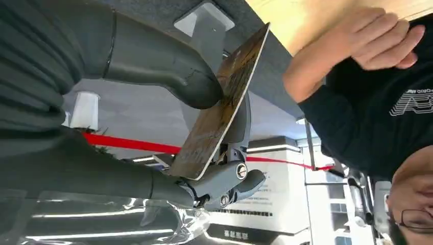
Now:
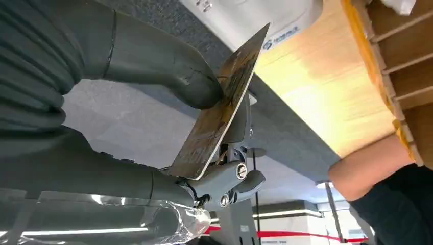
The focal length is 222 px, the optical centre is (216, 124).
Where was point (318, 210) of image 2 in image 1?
[297, 145]
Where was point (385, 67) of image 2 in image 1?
out of view
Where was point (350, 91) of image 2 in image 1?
out of view
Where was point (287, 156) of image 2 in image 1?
[269, 91]
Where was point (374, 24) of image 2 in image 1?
out of view
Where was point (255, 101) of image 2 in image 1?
[234, 25]
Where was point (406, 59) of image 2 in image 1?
out of view
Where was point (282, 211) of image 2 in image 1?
[264, 147]
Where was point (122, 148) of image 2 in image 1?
[102, 80]
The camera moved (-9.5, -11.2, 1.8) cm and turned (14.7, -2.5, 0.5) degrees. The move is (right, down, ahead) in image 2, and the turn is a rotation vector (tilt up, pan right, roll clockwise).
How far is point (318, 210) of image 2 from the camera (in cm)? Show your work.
Same point in image 1: (297, 145)
Lens distortion: small
Corrected for the turn = (297, 145) rotated by (-14.7, 2.5, -0.5) degrees = (314, 205)
Disparity in y = 205 - 210 = -5 px, too small to triangulate
Depth by eye ≈ 552.1 cm
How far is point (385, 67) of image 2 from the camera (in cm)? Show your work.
Same point in image 1: out of view, so can't triangulate
Depth by eye ≈ 15.1 cm
